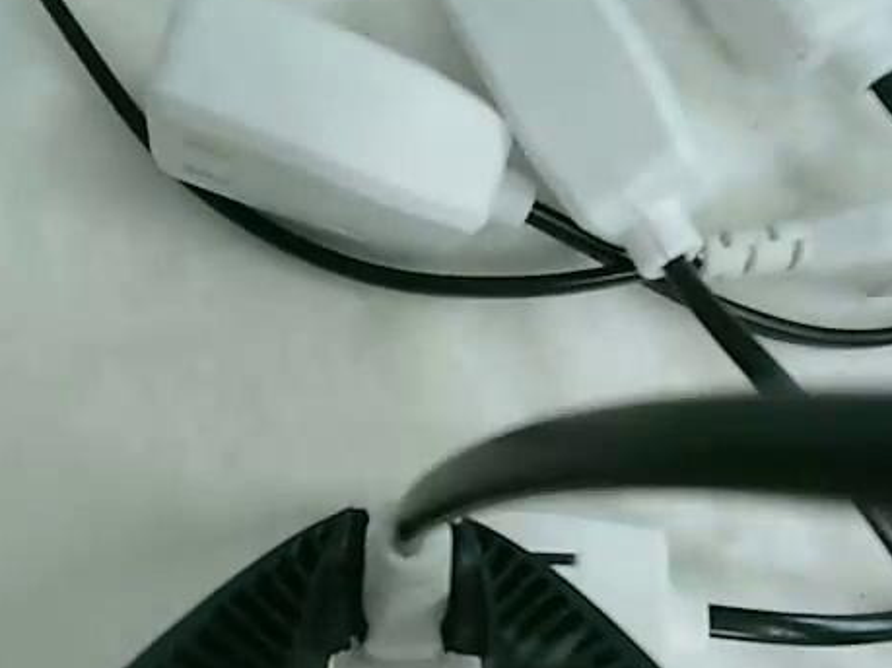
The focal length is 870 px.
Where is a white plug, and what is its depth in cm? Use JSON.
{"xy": [286, 115], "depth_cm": 10.6}
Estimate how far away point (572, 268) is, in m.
0.140
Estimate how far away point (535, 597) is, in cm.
11.3
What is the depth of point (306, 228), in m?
0.137
